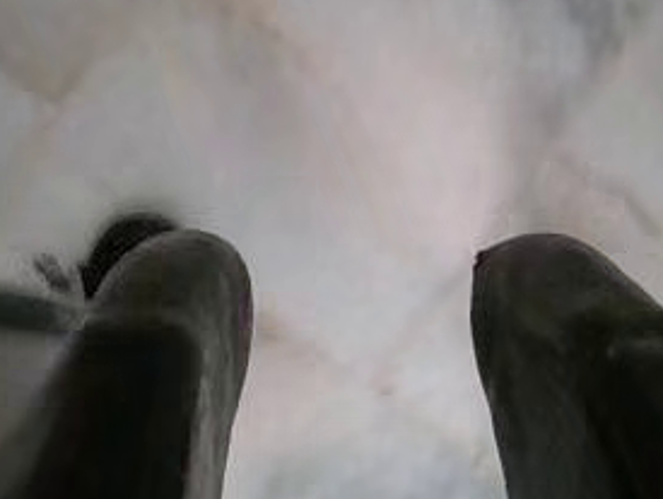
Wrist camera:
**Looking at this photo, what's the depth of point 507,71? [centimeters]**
Around 67.5 centimeters

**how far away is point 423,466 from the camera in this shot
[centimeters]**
Around 69.0 centimeters

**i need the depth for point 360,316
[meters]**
Around 0.673 meters

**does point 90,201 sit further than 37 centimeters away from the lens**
Yes

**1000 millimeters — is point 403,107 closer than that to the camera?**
Yes

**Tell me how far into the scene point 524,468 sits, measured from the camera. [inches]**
Around 3.4 inches

